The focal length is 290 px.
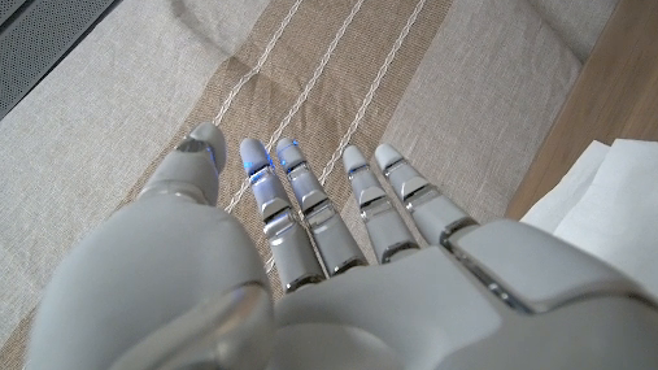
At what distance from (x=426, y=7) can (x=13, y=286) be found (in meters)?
0.846

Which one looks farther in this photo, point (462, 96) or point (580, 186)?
point (462, 96)

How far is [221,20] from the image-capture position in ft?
1.897

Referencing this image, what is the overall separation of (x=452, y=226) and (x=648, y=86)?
16.62 inches

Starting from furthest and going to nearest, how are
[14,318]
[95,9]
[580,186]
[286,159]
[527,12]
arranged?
[95,9], [527,12], [14,318], [580,186], [286,159]

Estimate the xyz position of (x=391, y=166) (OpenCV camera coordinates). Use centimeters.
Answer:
(3.1, -0.8, 14.8)

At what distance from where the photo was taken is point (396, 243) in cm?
10.8

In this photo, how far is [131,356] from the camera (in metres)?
0.041

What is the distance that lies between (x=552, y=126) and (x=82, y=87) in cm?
85.0

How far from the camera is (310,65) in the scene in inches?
21.87

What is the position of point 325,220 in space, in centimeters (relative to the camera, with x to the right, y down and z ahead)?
(-0.2, 1.4, 12.2)

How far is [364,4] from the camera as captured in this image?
590 mm

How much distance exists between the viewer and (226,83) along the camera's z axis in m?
0.523

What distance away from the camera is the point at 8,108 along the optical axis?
1.044 meters

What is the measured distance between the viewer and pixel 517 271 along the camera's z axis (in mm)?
62

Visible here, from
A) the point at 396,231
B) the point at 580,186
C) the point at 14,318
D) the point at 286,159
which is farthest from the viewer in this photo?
the point at 14,318

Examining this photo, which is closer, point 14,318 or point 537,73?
point 14,318

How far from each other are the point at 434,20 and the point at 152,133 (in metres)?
0.564

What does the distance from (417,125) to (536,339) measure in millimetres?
507

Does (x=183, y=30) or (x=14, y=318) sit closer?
(x=14, y=318)

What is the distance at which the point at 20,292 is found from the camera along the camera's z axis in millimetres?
428

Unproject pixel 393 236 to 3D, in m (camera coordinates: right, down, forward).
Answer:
(0.025, 0.018, 0.111)

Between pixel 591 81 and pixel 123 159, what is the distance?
789 mm
